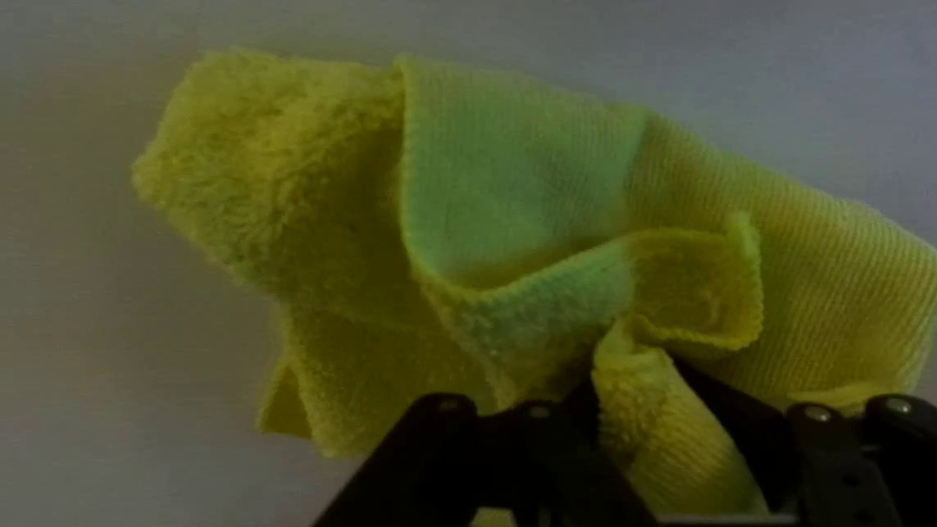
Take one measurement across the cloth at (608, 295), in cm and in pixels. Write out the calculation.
True size: about 17.3 cm
Opposite edges: (170, 220), (928, 351)
Apparent size = sqrt((928 - 170)^2 + (351 - 220)^2) = 769 px
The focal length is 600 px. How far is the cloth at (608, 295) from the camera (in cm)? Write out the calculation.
Depth = focal length * true size / apparent size = 600 * 17.3 / 769 = 13.5 cm
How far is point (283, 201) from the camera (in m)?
0.126
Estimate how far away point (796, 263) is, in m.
0.145
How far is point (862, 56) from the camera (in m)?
0.155
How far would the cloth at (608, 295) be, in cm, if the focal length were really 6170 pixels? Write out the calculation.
Depth = focal length * true size / apparent size = 6170 * 17.3 / 769 = 138.8 cm
